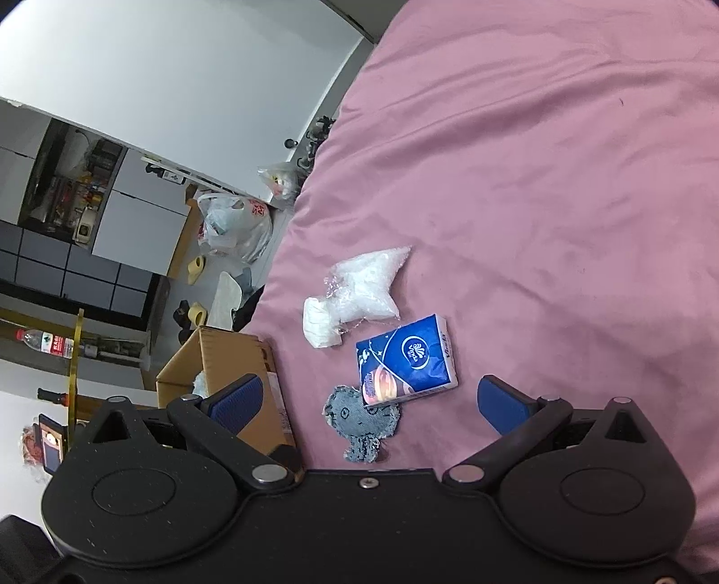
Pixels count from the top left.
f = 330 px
Q: What depth would a depth sensor at the camera report for the flat grey knitted toy at [361, 425] in inches? Format: JSON
A: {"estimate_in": 10.0}
Q: Need depth of the blue tissue pack at [406, 356] from the camera. [inches] Format: JSON
A: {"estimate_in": 9.0}
Q: So how far away from us is point [133, 175] in this picture in inches? Format: JSON
A: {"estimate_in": 65.5}
Q: Distance of point [175, 174] from the lens in inches? Format: JSON
A: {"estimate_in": 47.8}
Q: How far is point [241, 456] from me, looking through this camera in inches? Format: JSON
A: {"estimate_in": 2.4}
Q: Find which of point [367, 443] and point [546, 195] lies farther from the camera. Format: JSON
A: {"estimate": "point [367, 443]"}
